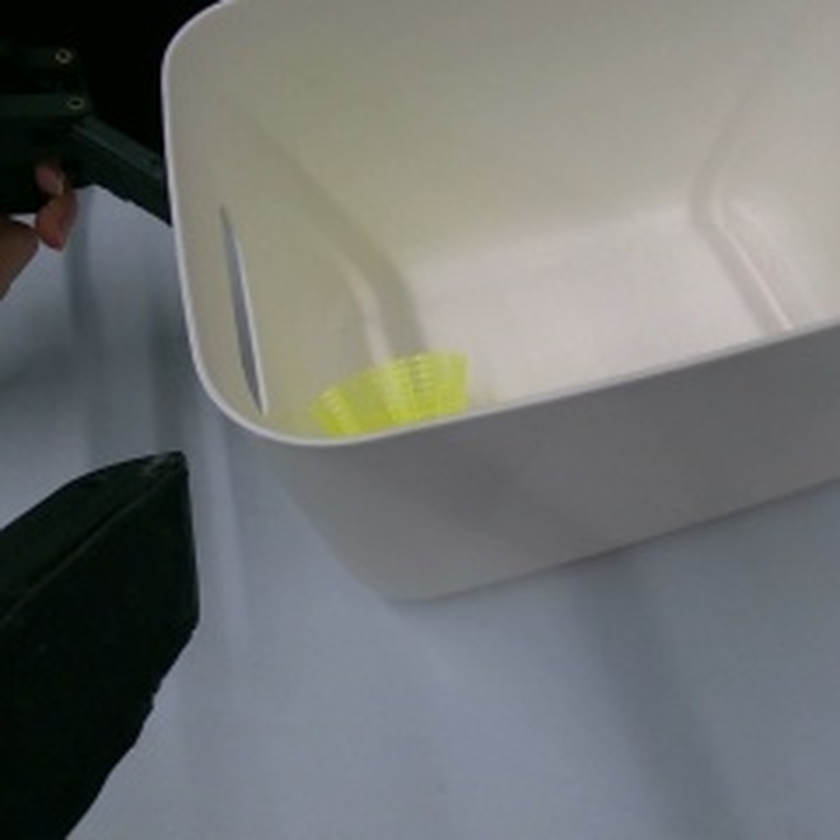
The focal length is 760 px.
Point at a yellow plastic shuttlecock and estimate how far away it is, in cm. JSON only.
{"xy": [404, 393], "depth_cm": 29.0}
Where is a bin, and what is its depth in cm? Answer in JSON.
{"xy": [729, 211], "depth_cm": 37.9}
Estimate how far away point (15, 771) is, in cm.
5.9
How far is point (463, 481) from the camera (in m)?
0.20
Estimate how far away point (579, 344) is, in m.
0.35
